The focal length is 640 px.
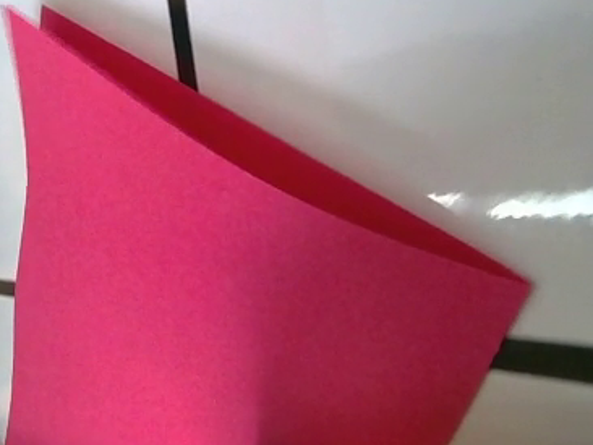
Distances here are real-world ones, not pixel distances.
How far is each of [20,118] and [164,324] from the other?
54mm

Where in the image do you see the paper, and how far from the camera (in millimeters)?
(216, 300), 94 millimeters

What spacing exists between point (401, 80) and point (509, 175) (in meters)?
0.015

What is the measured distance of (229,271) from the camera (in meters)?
0.091

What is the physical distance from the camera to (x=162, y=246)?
10.0cm

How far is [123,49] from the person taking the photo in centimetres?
9.9

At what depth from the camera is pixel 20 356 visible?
14.0 centimetres

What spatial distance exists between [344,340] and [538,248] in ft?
0.089

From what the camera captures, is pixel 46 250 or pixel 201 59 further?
pixel 46 250

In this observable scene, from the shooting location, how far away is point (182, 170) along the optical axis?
9.4cm

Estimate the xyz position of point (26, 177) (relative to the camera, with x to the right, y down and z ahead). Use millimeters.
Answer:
(-55, -9, 126)

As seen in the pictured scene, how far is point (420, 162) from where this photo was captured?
69 mm

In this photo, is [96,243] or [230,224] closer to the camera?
[230,224]

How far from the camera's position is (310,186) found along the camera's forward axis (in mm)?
79

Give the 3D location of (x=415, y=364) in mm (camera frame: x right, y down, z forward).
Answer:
(14, 16, 74)

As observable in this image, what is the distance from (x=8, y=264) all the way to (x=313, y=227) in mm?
89

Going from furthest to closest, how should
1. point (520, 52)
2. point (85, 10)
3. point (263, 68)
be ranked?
1. point (85, 10)
2. point (263, 68)
3. point (520, 52)

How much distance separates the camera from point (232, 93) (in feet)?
0.281
